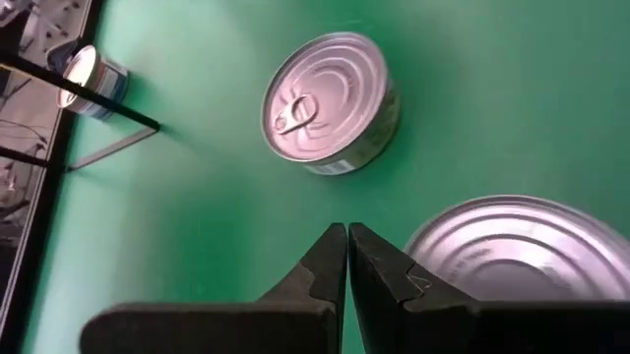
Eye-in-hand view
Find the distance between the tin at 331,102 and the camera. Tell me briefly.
The camera is separated from the tin at 331,102 by 18.5 cm.

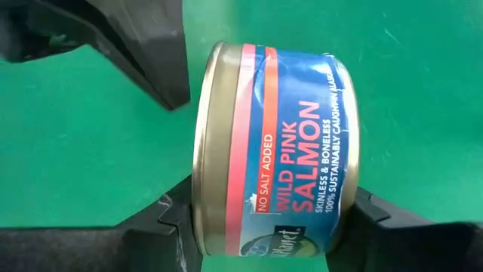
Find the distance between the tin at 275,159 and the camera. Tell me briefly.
The camera is separated from the tin at 275,159 by 6.9 cm.

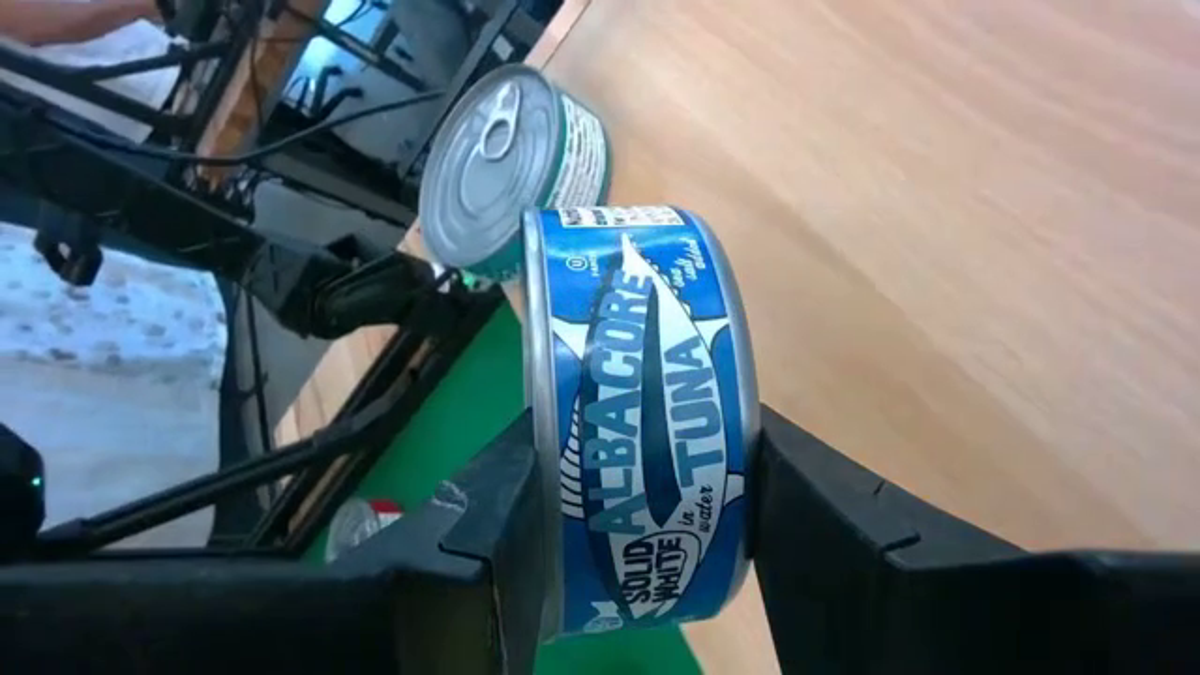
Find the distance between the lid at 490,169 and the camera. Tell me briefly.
The camera is separated from the lid at 490,169 by 24.4 cm.

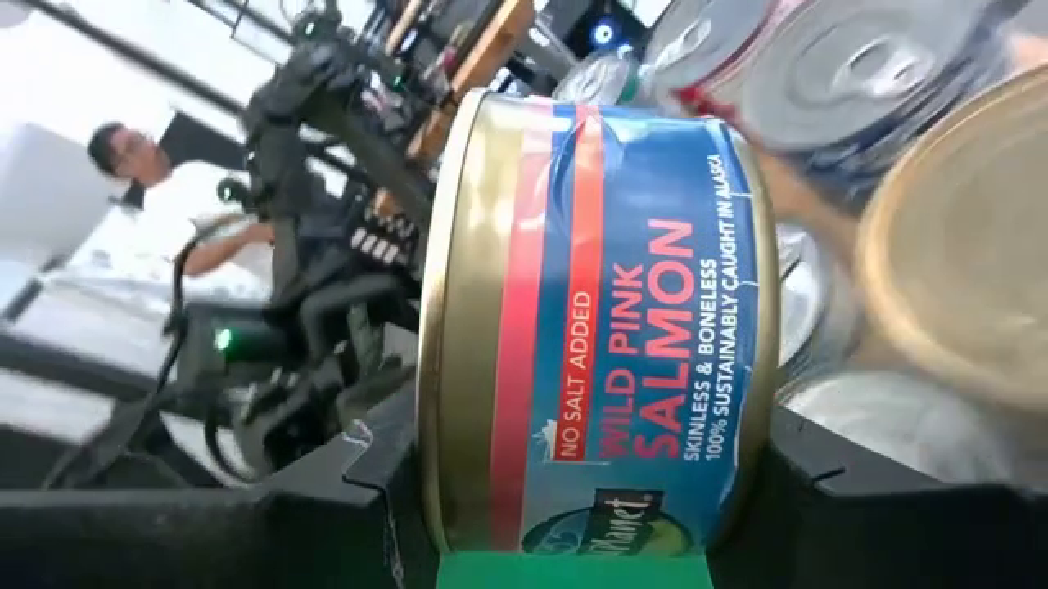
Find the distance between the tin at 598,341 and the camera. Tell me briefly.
The camera is separated from the tin at 598,341 by 6.9 cm.

